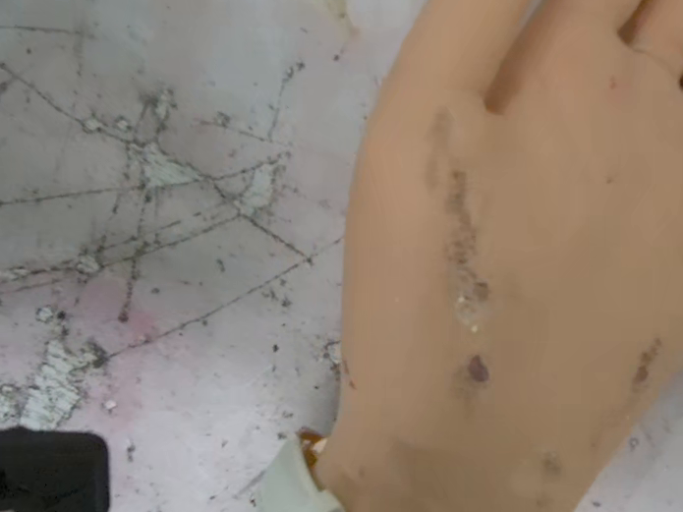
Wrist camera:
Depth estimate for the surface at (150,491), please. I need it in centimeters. Its depth is about 17.8 centimetres.
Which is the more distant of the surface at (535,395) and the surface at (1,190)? The surface at (1,190) lies farther out.
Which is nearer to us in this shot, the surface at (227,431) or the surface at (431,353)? The surface at (431,353) is the nearer one.
